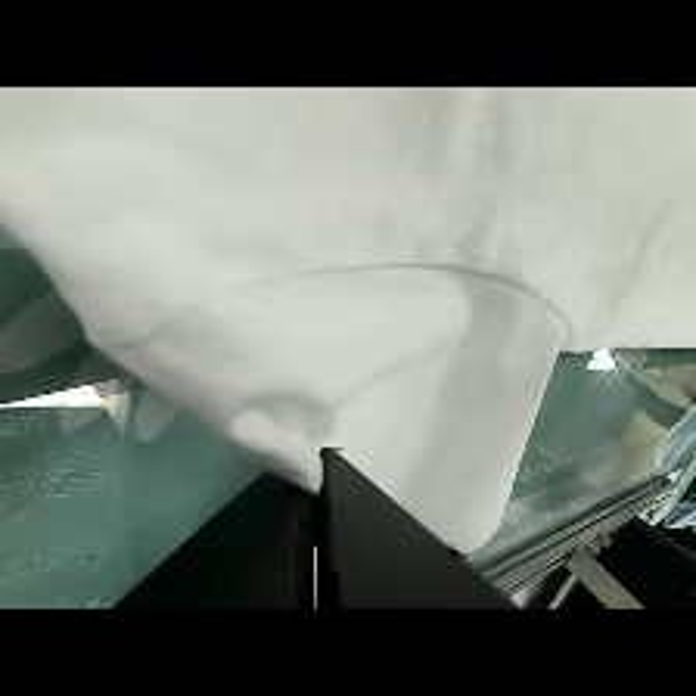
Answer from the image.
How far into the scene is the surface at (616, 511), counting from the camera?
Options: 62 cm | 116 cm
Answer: 62 cm
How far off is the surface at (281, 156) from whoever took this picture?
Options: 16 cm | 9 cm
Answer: 16 cm
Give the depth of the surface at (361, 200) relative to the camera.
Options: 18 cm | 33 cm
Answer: 18 cm
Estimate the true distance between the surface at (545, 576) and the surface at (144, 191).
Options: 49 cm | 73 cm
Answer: 49 cm
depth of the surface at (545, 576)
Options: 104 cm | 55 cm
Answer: 55 cm
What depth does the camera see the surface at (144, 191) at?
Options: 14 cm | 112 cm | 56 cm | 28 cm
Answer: 14 cm
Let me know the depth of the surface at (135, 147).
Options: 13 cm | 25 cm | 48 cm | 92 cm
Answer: 13 cm
